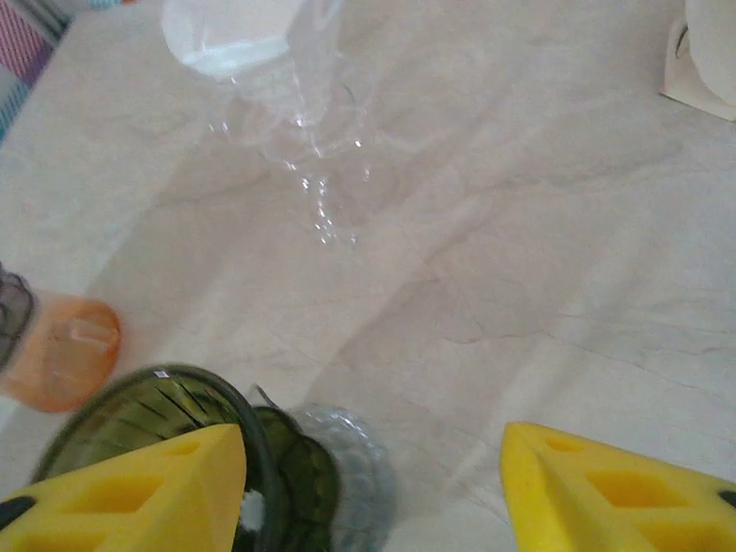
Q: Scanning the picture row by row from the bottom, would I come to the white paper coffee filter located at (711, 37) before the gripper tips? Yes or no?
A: no
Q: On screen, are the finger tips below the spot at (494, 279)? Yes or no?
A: yes
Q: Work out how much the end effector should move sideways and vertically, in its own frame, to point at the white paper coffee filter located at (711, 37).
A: right 234 millimetres, up 84 millimetres
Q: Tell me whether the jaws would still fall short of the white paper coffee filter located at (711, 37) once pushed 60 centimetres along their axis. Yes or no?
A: no
